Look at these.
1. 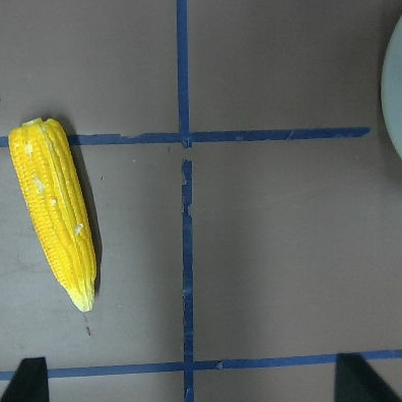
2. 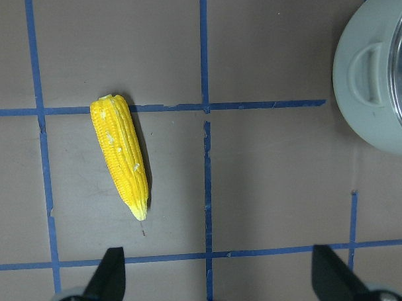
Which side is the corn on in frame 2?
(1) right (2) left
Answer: (2) left
